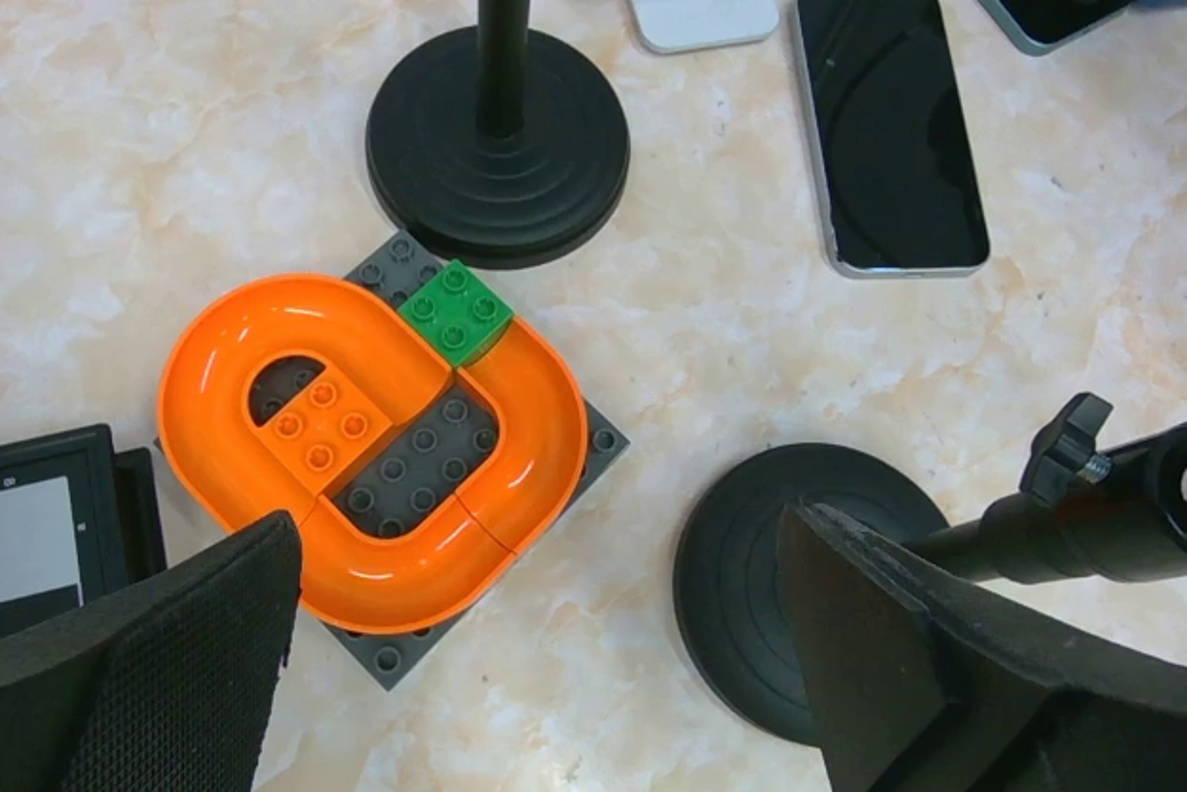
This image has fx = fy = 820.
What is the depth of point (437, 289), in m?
0.307
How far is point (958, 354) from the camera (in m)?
0.347
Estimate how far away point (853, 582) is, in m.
0.116
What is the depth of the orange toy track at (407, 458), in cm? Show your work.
True size ≈ 14.0 cm
Opposite edges: (238, 289), (510, 561)
Size in the image = sqrt((510 - 238)^2 + (561 - 289)^2) = 385 px
Depth = focal length * true size / size in the image = 820 * 14.0 / 385 = 29.8 cm
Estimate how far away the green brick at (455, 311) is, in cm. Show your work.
True size ≈ 3.3 cm
Opposite edges: (428, 285), (489, 345)
Size in the image = sqrt((489 - 428)^2 + (345 - 285)^2) = 86 px
Depth = focal length * true size / size in the image = 820 * 3.3 / 86 = 31.5 cm
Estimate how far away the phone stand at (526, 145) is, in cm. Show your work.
True size ≈ 11.0 cm
Opposite edges: (412, 52), (609, 213)
Size in the image = sqrt((609 - 412)^2 + (213 - 52)^2) = 254 px
Depth = focal length * true size / size in the image = 820 * 11.0 / 254 = 35.5 cm
